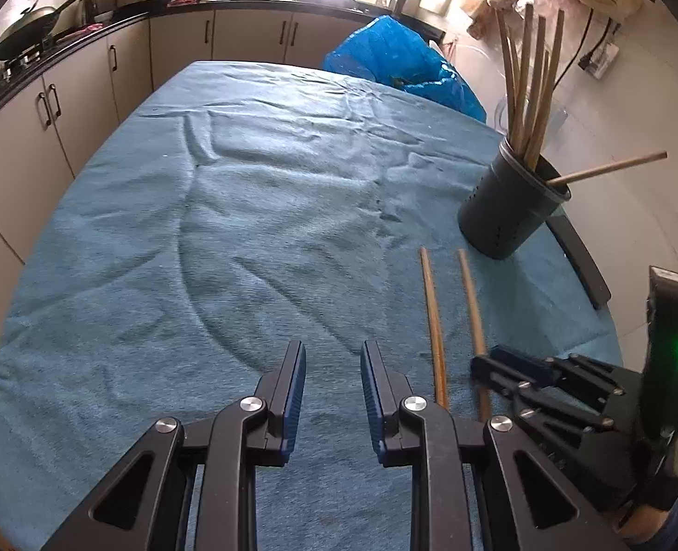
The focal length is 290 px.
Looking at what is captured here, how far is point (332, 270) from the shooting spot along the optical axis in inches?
7.86

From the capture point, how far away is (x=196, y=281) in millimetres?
167

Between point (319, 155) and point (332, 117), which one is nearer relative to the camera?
point (319, 155)

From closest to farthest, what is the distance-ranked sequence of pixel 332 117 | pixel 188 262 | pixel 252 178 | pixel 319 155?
pixel 188 262 → pixel 252 178 → pixel 319 155 → pixel 332 117

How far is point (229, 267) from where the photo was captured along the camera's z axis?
0.179 metres

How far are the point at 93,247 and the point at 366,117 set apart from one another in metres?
0.349

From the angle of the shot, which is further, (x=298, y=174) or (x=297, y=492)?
(x=298, y=174)

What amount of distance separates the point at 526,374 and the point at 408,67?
802mm

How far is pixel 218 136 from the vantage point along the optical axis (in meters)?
0.249

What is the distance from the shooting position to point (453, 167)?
1.083 feet

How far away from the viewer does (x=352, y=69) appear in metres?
0.571

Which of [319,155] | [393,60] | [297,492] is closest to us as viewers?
[297,492]

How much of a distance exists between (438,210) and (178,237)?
237mm

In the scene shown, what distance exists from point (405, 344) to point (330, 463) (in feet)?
0.298

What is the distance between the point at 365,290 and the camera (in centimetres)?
19.7

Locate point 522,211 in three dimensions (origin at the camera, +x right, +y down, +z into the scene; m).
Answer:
(0.158, -0.055, 0.204)

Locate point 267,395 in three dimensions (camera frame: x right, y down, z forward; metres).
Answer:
(-0.023, 0.038, 0.083)

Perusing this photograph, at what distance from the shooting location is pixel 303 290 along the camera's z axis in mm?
185

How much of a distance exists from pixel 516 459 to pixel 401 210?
229 mm

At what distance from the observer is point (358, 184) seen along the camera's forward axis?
25.5cm

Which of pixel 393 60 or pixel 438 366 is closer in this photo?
pixel 438 366

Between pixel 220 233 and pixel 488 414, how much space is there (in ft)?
0.765

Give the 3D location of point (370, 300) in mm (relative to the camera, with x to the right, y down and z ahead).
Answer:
(21, 17, 194)
